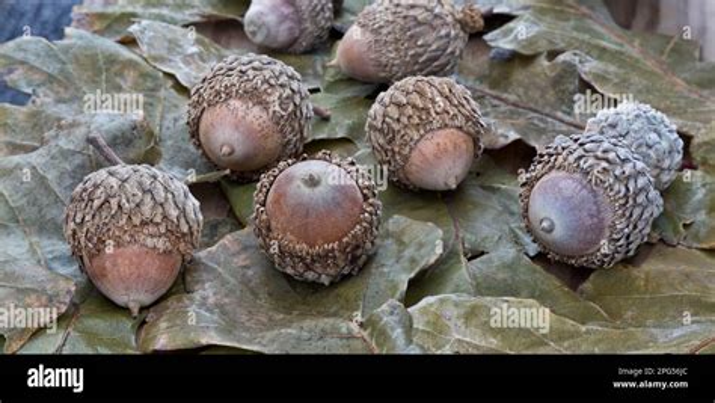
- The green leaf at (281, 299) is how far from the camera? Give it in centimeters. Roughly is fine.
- 29 centimeters
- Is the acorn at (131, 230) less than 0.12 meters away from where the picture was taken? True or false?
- False
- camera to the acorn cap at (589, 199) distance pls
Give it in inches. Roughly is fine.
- 11 inches
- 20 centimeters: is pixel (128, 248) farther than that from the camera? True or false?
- True
